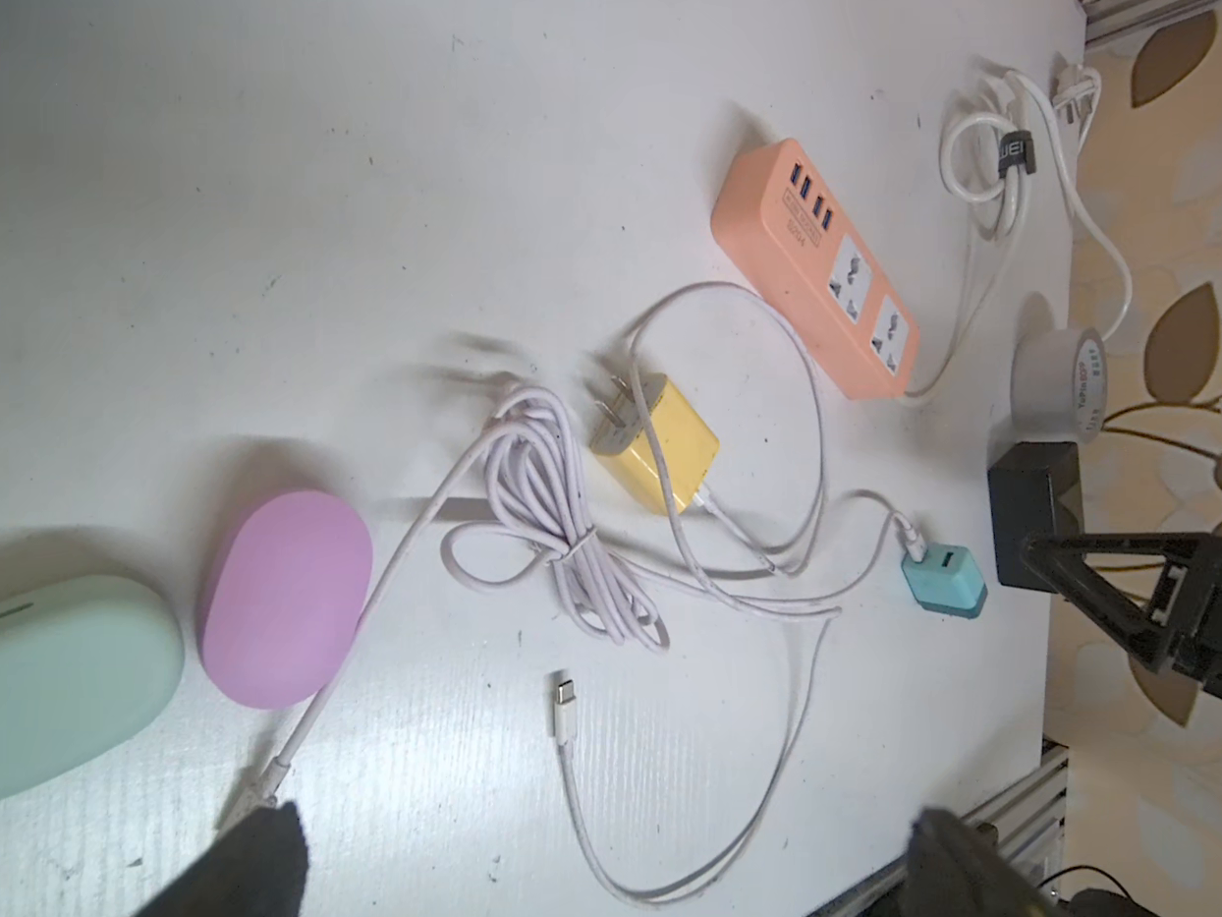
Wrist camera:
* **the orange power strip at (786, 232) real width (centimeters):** 6
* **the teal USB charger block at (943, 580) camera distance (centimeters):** 45
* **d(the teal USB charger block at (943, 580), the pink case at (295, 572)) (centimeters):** 41
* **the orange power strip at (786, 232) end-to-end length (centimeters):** 16
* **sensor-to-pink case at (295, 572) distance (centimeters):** 19
